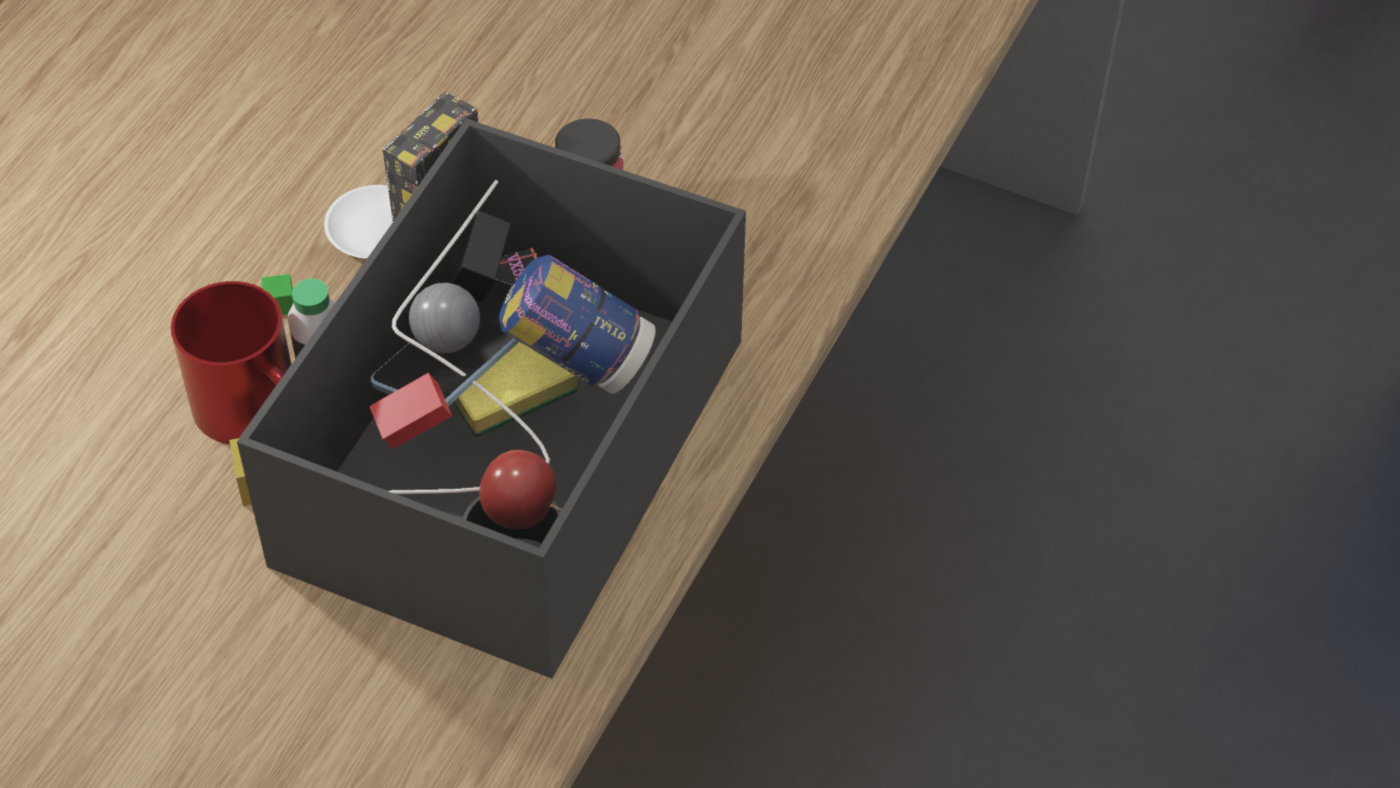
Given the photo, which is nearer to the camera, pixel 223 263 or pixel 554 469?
pixel 554 469

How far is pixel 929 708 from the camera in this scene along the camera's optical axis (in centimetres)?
262.1

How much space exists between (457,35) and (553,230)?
349 mm

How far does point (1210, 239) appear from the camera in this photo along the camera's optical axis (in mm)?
3063

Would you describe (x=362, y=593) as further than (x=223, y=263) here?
No

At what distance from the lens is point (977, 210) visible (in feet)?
10.140

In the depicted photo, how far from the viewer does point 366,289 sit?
190.9 centimetres

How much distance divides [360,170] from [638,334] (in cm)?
44.0

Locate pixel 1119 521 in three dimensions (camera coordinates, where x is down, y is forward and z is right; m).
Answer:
(0.151, 2.782, 0.497)

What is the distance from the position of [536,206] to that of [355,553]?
375mm

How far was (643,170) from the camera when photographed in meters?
2.203

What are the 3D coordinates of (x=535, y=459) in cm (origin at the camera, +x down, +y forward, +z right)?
(5.1, 182.1, -12.8)

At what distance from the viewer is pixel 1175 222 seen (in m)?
3.081

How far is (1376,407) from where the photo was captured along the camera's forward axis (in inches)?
113.89

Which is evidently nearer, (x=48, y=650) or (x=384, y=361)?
(x=48, y=650)

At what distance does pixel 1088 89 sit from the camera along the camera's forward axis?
9.576ft

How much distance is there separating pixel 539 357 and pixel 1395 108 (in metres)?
1.723
